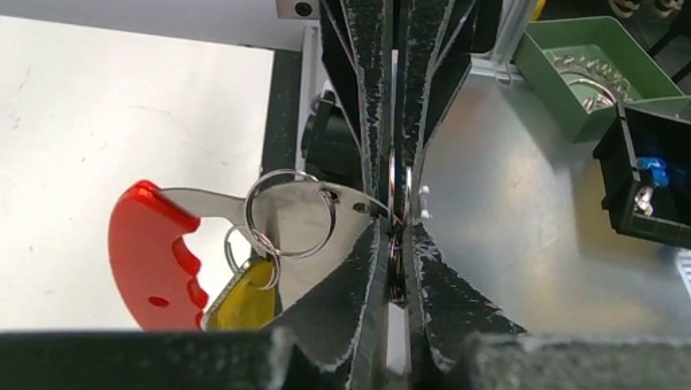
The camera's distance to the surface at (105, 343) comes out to 3.6 cm.
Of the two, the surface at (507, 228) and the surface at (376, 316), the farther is the surface at (507, 228).
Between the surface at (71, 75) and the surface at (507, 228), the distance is 54.3 cm.
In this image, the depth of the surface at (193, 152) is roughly 66.8 cm.
